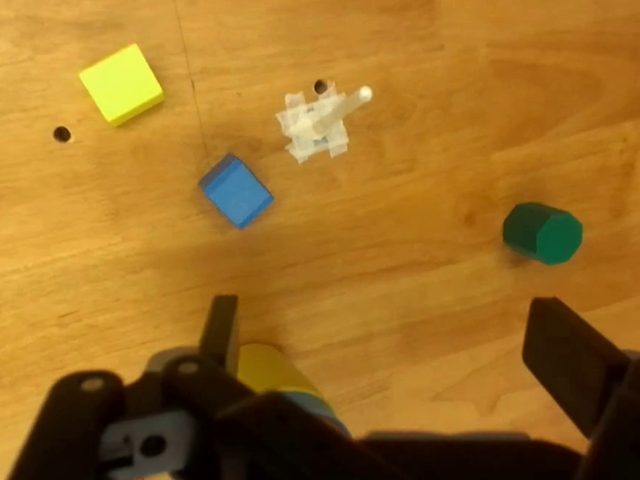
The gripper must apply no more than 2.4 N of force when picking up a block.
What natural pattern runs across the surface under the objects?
It has a streaky wood grain.
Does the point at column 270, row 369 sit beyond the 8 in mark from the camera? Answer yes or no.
Yes
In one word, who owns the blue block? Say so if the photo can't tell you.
Unknown
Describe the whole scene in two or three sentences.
A wooden surface holds a yellow block, a blue block, a green faceted block and a thin white peg held down with pale tape. Dark gripper parts reach in from the bottom, partly covering a rounded yellow object with a grey-blue end. Two small dark holes can also be seen in the wood.
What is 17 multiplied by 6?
17 multiplied by 6 is 102.
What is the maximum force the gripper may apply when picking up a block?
The gripper may apply at most 2.4 N.
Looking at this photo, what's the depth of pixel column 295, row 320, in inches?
15.1
